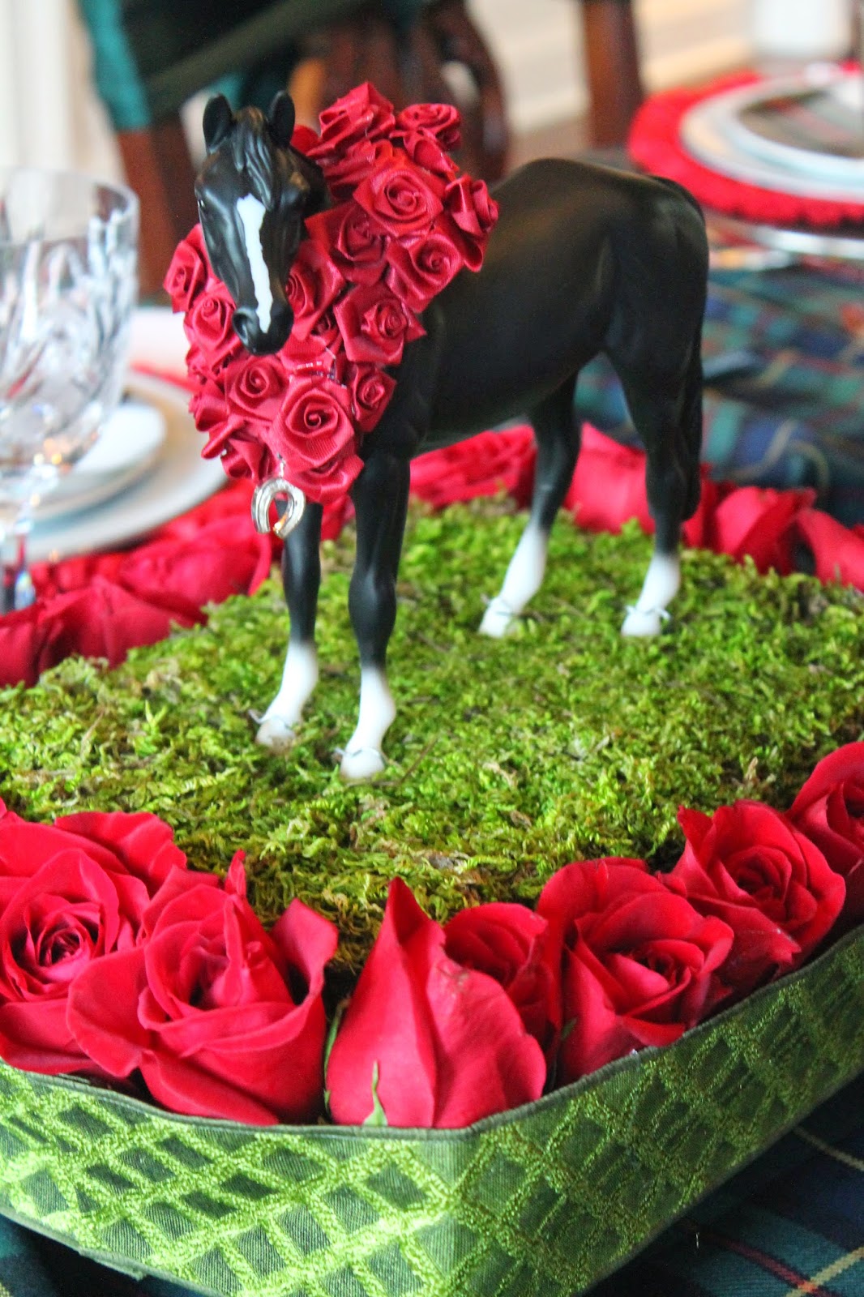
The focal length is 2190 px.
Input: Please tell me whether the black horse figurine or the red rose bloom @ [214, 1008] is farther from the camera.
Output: The black horse figurine.
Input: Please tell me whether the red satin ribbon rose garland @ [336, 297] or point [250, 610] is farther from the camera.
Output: Point [250, 610].
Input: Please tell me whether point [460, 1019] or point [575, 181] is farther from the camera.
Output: Point [575, 181].
